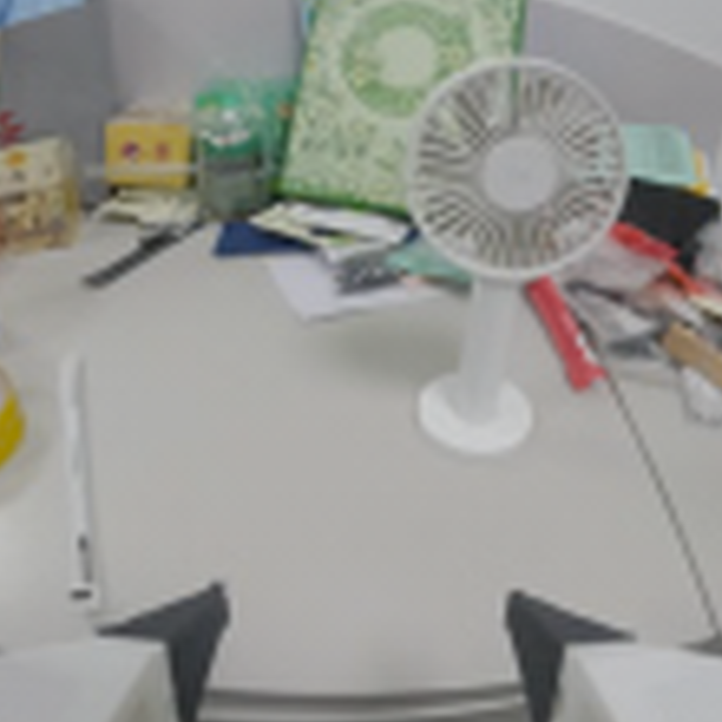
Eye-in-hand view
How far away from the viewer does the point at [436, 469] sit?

I'd say 31.9 cm.

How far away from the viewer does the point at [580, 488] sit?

I'd say 30.5 cm.

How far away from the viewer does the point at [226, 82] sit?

I'd say 56.8 cm.

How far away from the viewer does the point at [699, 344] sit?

I'd say 37.8 cm.

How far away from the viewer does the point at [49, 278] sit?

I'd say 48.2 cm.

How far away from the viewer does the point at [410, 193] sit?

I'd say 25.5 cm.

